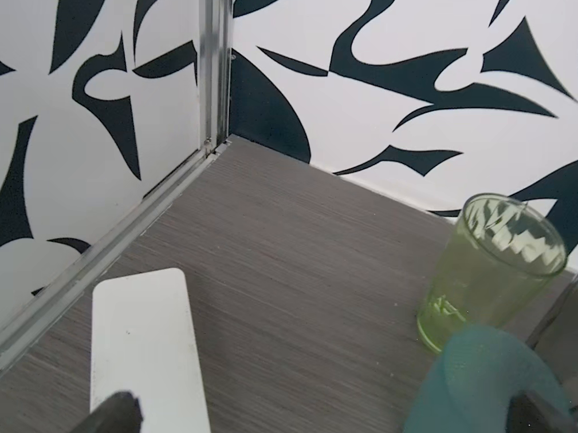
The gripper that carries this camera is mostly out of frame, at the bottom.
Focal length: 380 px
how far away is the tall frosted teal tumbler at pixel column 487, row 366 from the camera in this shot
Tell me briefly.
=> Roughly 24.6 centimetres from the viewpoint.
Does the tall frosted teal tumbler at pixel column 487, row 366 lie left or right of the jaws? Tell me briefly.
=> Should be right.
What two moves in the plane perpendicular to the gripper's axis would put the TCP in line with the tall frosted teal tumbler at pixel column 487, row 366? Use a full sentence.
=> Move the gripper 10.9 centimetres to the right and 11.5 centimetres down.
